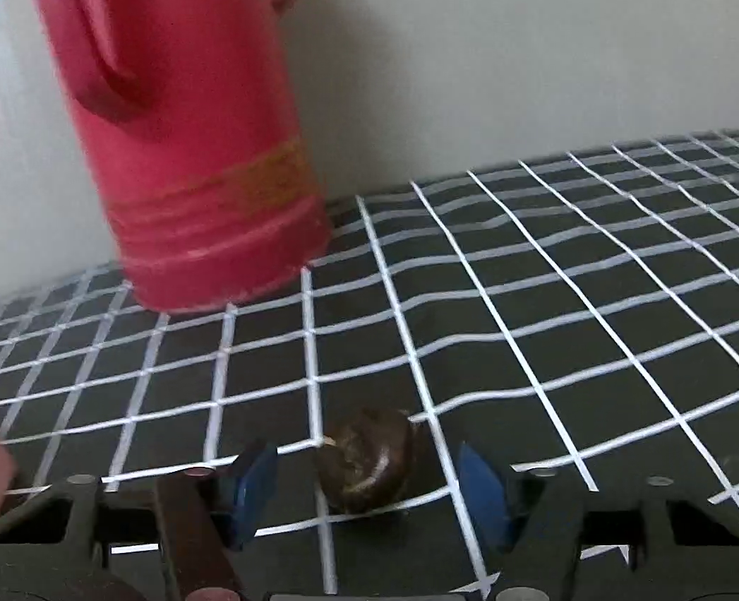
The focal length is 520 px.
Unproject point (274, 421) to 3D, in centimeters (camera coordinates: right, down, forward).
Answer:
(-4.0, 5.0, 21.5)

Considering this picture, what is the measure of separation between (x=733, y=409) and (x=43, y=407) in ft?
1.10

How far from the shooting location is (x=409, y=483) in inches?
6.86

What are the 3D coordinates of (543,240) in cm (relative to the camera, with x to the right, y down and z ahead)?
(10.4, -3.7, 30.4)

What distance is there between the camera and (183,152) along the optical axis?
264 mm

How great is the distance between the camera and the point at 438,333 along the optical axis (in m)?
0.24

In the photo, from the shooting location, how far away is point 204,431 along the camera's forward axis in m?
0.22

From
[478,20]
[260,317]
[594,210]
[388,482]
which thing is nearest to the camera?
[388,482]

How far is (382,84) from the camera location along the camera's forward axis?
1.309 ft

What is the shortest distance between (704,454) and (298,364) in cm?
17.9

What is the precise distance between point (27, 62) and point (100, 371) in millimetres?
282

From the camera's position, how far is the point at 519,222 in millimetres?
331

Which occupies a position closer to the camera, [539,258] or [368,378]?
[368,378]

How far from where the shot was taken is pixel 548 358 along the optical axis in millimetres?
217

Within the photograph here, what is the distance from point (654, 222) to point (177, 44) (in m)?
0.30

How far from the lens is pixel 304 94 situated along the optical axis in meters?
0.40

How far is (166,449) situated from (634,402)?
0.638ft

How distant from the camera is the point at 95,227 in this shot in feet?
1.36

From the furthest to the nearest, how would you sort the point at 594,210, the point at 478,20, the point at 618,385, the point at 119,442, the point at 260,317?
1. the point at 478,20
2. the point at 594,210
3. the point at 260,317
4. the point at 119,442
5. the point at 618,385

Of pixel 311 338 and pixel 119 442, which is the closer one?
pixel 119 442

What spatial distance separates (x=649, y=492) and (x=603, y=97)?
43.9 centimetres

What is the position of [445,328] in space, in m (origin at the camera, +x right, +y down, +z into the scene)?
(0.036, 0.013, 0.249)

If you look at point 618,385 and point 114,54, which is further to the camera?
point 114,54
